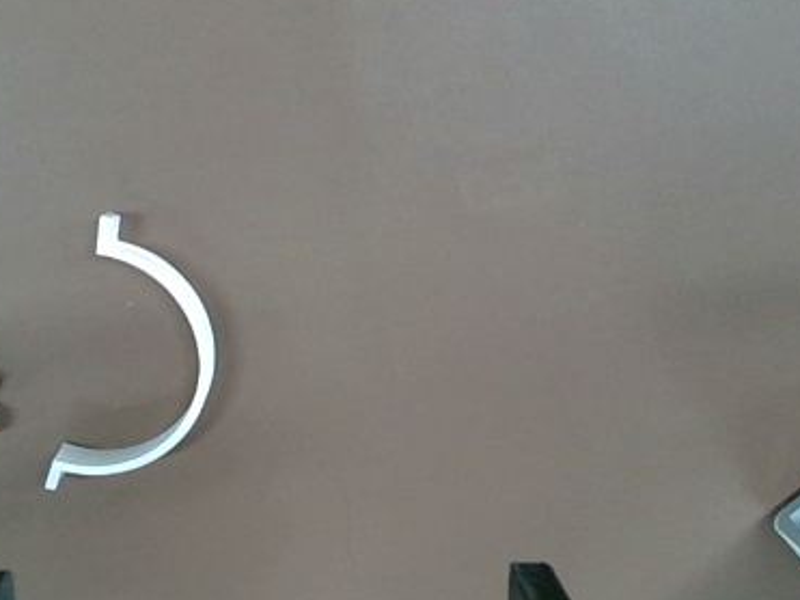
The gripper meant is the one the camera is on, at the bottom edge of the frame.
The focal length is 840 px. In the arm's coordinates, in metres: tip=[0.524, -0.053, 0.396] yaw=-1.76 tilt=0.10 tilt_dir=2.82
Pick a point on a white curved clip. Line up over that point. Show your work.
White curved clip: at (80, 460)
Spot straight below the gripper: (312, 250)
Offset right in the image: about -0.162 m
Offset up in the image: about -0.142 m
Image right, in the arm's axes = (cos(yaw), sin(yaw)) = (cos(-1.76), sin(-1.76)) = (-0.188, -0.982)
Image up, in the arm's axes = (-sin(yaw), cos(yaw)) = (0.982, -0.188)
Move = offset right * image right + offset up * image up = -0.162 * (-0.188, -0.982) + (-0.142) * (0.982, -0.188) = (-0.109, 0.186) m
Goal = tip + move = (0.524, -0.053) + (-0.109, 0.186) = (0.415, 0.133) m
Distance to move = sqrt((-0.109)^2 + 0.186^2) = 0.216 m
Lined up before the move (within 0.02 m)? 0.216 >= 0.02, so no
